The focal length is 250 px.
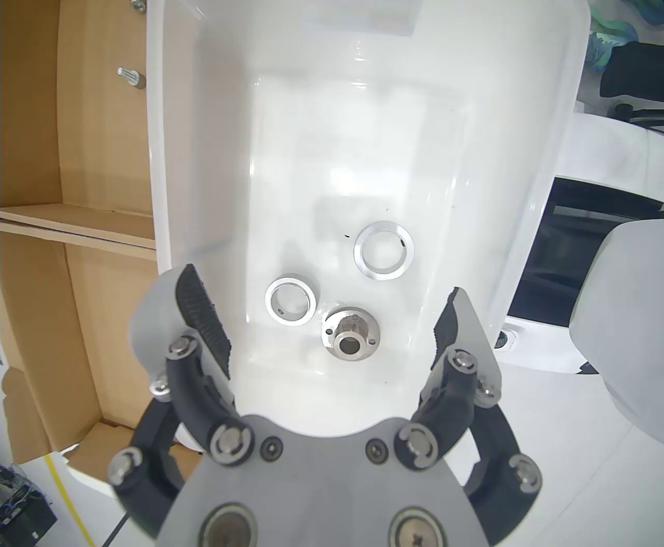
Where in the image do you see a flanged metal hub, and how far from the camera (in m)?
(349, 340), 0.225 m

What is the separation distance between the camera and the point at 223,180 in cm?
18.6

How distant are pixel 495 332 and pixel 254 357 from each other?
8.90 inches

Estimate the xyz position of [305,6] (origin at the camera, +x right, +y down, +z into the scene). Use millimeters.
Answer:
(-13, -203, 172)

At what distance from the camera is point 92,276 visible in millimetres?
272

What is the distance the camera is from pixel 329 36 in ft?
0.579

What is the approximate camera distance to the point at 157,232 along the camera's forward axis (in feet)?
0.458

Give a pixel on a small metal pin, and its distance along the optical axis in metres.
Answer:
(130,76), 0.192 metres

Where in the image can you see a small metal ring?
(290, 300)

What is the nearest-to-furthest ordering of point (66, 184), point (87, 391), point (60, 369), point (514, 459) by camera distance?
point (514, 459), point (66, 184), point (60, 369), point (87, 391)

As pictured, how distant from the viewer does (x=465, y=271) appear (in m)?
0.213

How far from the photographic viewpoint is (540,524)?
4.233 feet

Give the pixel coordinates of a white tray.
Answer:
[156,156]

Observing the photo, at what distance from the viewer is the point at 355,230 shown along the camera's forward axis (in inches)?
8.51

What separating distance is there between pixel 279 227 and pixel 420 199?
12.4 centimetres

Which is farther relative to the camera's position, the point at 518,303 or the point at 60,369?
the point at 518,303

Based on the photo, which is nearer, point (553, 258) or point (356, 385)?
point (356, 385)

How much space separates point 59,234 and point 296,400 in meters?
0.268

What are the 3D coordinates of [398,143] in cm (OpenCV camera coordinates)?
(5.9, -10.6, 19.3)

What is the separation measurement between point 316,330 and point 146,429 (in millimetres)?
185

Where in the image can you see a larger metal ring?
(384,249)

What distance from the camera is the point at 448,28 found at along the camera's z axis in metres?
0.167
